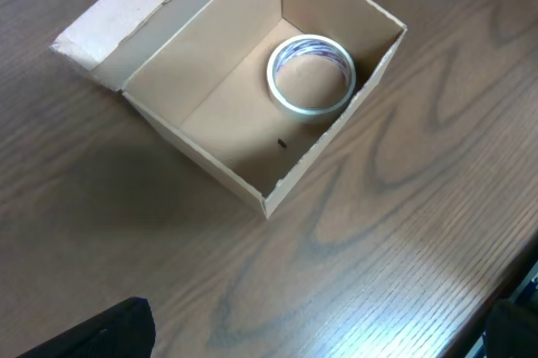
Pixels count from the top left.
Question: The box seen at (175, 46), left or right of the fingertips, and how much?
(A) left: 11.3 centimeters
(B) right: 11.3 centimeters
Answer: A

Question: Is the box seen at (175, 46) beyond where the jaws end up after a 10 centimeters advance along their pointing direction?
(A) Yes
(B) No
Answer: A

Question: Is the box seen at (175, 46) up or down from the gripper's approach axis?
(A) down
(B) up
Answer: B

